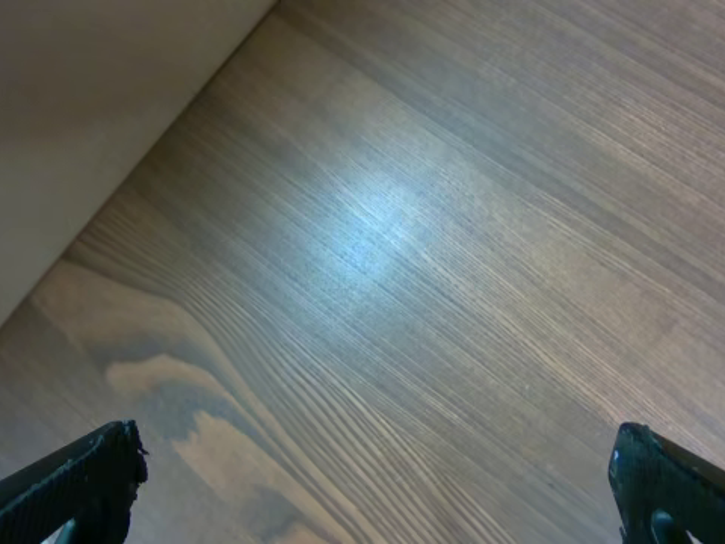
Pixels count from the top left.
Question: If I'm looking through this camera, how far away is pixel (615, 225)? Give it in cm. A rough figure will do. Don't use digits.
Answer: Forty-one centimetres.

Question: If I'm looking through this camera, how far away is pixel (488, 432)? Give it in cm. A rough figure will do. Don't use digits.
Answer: Forty-one centimetres.

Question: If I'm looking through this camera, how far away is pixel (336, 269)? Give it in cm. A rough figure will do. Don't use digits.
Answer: Forty-five centimetres.

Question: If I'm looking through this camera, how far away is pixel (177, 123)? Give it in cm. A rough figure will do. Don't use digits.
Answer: Fifty centimetres.

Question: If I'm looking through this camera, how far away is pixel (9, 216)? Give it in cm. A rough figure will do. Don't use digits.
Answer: Forty-three centimetres.

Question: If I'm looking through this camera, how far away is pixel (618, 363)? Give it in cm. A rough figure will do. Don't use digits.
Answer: Forty centimetres.

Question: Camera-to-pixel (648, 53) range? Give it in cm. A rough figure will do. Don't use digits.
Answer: Forty-three centimetres.

